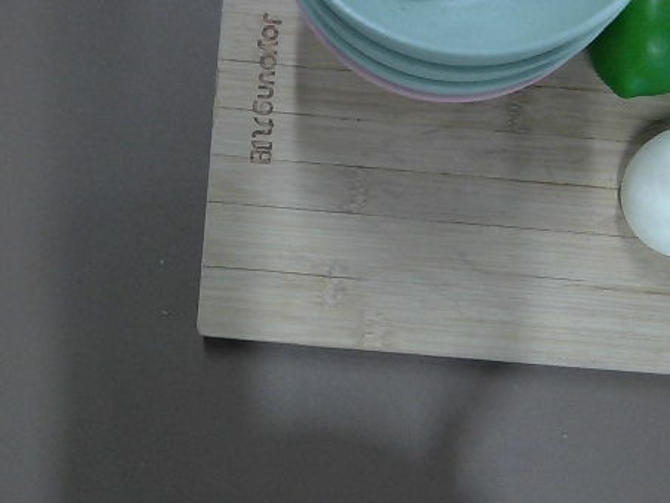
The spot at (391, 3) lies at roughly 10.1 in from the camera.
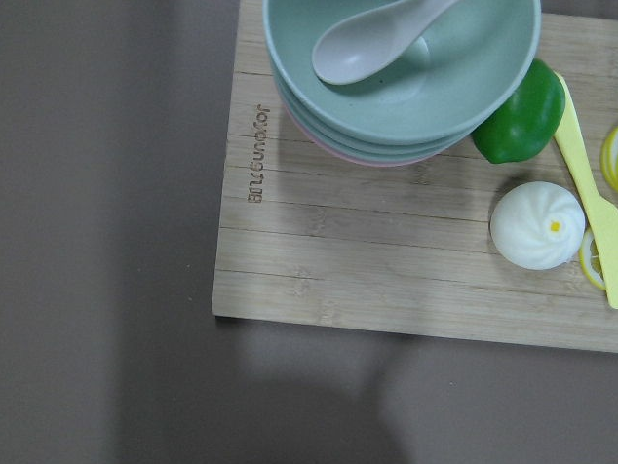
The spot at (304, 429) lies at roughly 13.4 in from the camera.
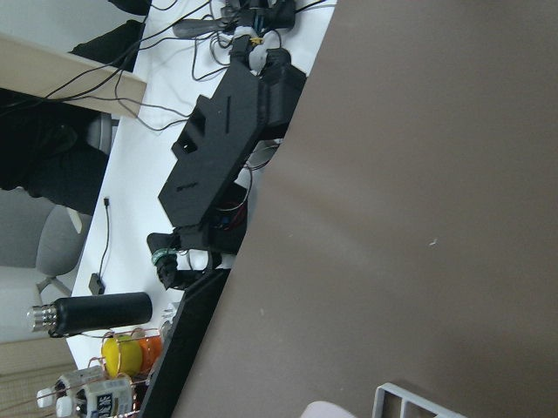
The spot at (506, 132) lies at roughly 12.5 in from the camera.
